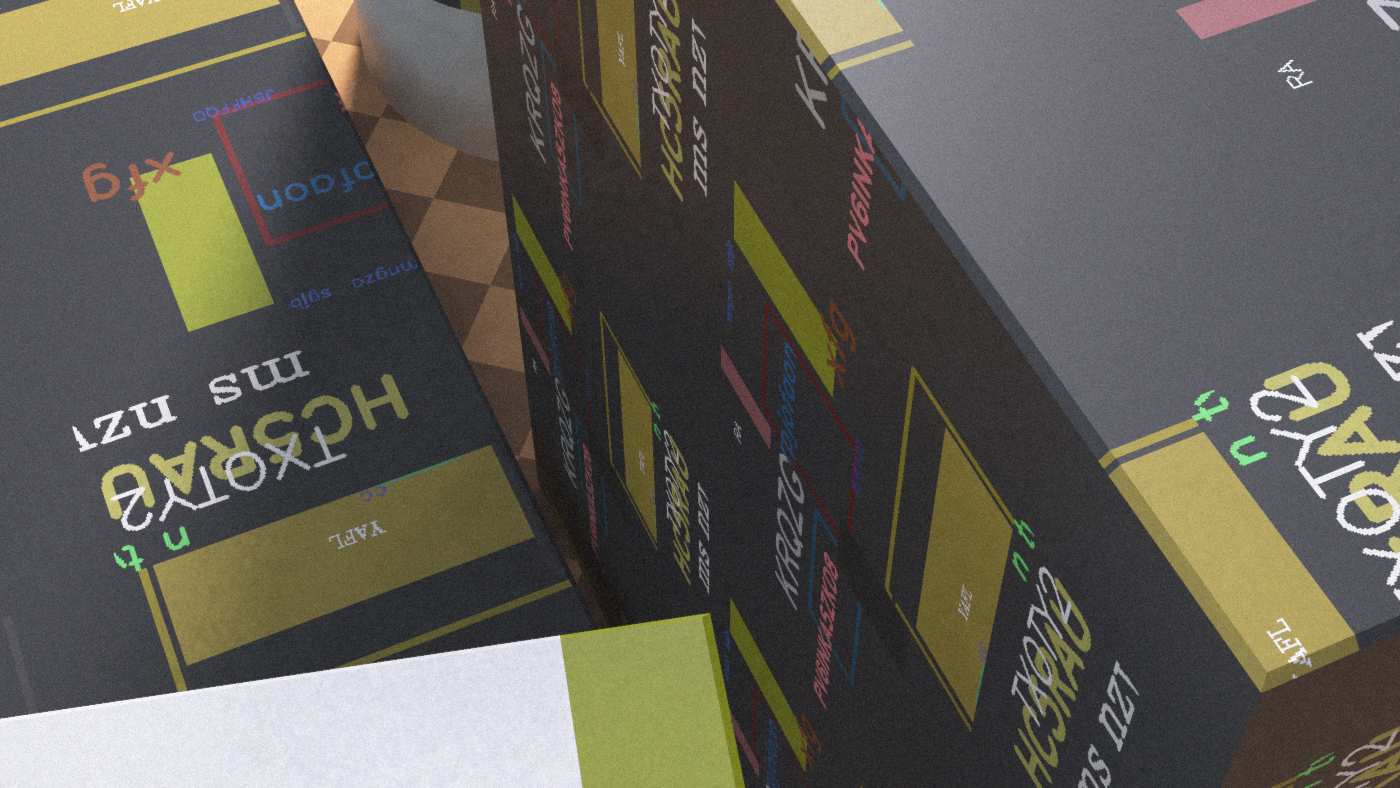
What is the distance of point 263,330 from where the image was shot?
0.358 meters

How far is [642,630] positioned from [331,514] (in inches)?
6.87

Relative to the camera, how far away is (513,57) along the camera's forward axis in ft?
0.888

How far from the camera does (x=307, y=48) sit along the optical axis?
40.1cm

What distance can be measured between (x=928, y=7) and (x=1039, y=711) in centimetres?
5.9

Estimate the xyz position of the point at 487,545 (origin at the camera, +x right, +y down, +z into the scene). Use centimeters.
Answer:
(-3.4, 2.4, 33.1)

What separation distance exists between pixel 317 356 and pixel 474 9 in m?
0.076

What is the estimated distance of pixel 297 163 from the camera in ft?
1.256

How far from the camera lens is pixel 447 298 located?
39.6 cm

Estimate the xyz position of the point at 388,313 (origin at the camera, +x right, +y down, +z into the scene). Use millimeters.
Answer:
(-55, -14, 360)

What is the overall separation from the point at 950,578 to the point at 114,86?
265mm

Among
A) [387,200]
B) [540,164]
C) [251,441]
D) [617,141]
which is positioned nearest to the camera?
[617,141]

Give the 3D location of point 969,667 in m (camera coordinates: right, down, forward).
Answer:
(0.024, 0.024, 0.183)

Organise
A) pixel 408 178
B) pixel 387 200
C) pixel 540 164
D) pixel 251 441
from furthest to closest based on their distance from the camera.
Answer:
pixel 408 178, pixel 387 200, pixel 251 441, pixel 540 164

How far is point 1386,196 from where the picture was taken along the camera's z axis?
0.514ft

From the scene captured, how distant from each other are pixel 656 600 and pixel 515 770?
0.470 ft

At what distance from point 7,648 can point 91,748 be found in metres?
0.168

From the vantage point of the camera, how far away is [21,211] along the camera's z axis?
376mm

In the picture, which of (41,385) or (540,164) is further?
(41,385)

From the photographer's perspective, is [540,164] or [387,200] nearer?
[540,164]

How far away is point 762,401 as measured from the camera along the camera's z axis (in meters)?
0.216

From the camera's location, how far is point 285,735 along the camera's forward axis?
0.537ft
